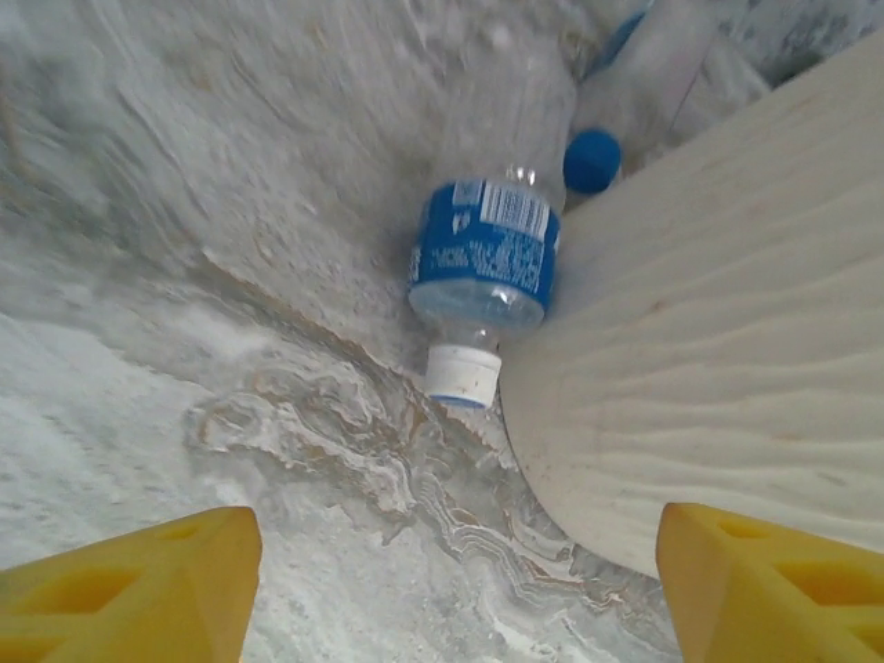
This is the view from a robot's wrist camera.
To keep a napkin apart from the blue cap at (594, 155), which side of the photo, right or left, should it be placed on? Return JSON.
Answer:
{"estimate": "left"}
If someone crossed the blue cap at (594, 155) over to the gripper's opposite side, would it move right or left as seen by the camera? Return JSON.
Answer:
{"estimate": "left"}
